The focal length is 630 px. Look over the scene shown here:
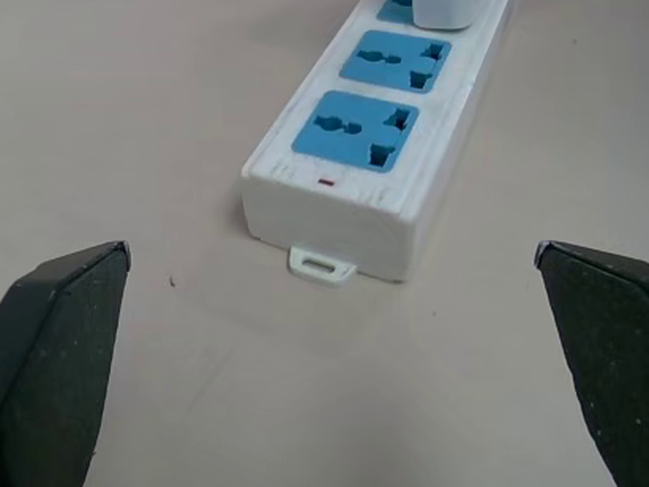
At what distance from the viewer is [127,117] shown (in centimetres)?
25.4

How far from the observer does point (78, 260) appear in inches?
3.49

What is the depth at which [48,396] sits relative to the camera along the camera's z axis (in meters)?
0.07

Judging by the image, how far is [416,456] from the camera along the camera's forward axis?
0.16 meters

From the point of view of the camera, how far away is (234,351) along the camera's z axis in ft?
0.60

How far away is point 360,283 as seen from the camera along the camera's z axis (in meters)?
0.20

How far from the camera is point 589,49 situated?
278mm

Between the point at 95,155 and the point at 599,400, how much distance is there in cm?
20.6

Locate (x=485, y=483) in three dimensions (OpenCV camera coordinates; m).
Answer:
(0.039, 0.058, 0.158)

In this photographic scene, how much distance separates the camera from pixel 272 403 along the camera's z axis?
17.2 centimetres

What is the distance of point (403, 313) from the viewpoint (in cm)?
19.1

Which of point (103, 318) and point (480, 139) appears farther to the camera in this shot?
point (480, 139)

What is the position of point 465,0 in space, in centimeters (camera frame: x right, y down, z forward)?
(5.0, -8.7, 22.5)

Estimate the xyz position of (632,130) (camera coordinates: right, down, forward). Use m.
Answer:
(0.116, -0.043, 0.244)

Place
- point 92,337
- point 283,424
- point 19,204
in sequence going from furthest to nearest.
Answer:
point 19,204, point 283,424, point 92,337

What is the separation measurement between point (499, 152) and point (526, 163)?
0.01m

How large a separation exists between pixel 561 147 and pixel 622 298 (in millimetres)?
168

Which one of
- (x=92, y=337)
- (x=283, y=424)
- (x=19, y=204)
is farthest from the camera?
(x=19, y=204)

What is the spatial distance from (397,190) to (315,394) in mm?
62

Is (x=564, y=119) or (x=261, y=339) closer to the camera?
(x=261, y=339)

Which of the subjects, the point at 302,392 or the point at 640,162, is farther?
the point at 640,162

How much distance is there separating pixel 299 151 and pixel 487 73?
9.9 cm
